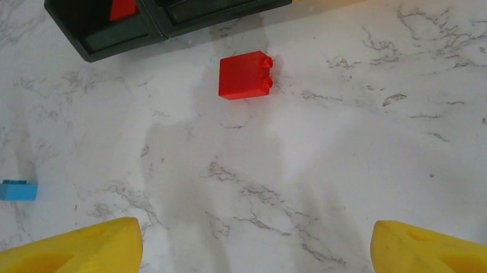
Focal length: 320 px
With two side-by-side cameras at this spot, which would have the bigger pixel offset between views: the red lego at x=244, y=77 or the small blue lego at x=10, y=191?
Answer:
The red lego.
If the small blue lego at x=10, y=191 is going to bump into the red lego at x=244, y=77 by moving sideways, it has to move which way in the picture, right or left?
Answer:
Right.
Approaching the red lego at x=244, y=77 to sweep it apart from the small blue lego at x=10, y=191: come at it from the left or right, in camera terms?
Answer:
Left.
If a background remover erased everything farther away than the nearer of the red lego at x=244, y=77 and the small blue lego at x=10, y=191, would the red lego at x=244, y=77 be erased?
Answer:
No.
